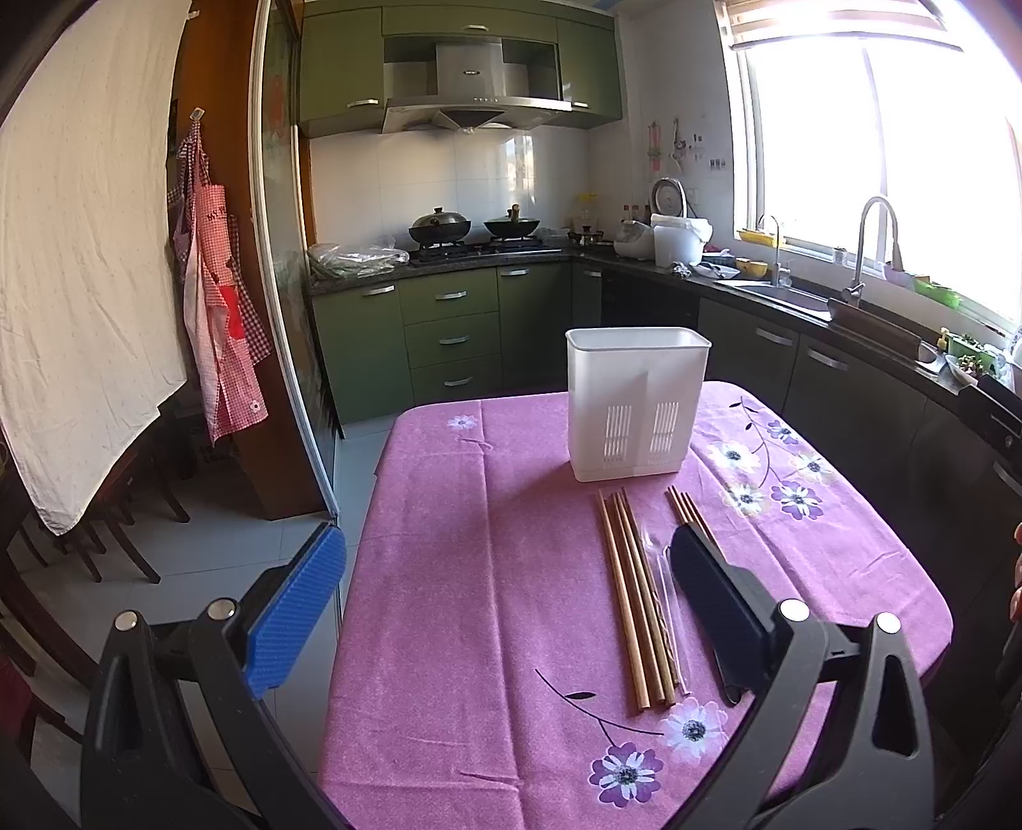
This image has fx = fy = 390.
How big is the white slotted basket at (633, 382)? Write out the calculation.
Physical span ≈ 16.3 cm
Edge pixels: (637, 327), (641, 475)
Apparent span = √((641 - 637)² + (475 - 327)²) = 148 px
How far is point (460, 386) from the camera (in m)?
2.00
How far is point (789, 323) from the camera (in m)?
0.83
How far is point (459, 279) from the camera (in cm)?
174.4
